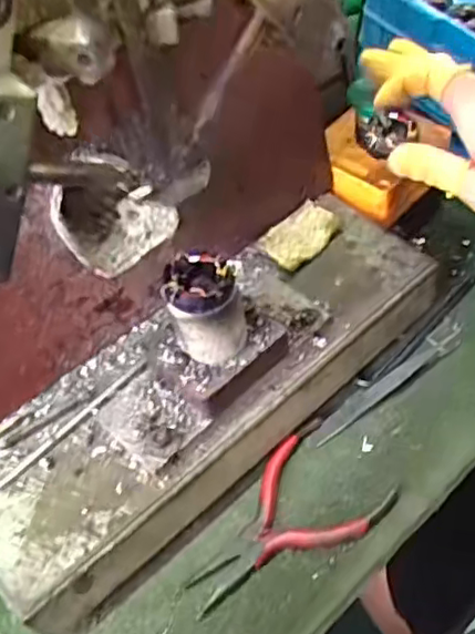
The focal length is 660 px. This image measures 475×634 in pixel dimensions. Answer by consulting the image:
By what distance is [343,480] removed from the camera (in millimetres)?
370

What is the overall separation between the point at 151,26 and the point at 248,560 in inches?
9.75

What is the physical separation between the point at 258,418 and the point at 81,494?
97mm

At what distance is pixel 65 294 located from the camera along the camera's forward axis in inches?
14.15

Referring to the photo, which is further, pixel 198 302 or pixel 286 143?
pixel 286 143

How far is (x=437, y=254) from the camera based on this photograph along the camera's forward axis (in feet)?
1.514

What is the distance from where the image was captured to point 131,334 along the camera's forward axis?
0.393 metres

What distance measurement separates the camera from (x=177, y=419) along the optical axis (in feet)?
1.115

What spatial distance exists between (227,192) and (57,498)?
192mm

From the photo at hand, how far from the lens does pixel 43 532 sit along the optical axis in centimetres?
32.2

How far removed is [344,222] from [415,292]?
64 millimetres

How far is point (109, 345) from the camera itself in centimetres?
38.7

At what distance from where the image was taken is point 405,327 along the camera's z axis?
16.74 inches

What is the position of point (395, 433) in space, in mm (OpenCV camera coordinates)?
(95, 70, 383)

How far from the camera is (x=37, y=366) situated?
1.198ft

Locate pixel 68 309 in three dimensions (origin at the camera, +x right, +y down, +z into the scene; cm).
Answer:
(-8.8, -0.2, 36.4)

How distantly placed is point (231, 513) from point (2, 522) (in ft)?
0.388

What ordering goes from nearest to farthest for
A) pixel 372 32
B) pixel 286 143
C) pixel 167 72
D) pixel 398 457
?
pixel 167 72
pixel 398 457
pixel 286 143
pixel 372 32

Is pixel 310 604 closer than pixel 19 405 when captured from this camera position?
Yes

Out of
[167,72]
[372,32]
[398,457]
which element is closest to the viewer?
[167,72]

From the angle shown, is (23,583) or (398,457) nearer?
(23,583)

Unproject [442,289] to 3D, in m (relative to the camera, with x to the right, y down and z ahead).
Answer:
(0.141, -0.018, 0.450)

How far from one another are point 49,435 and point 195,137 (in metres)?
0.178
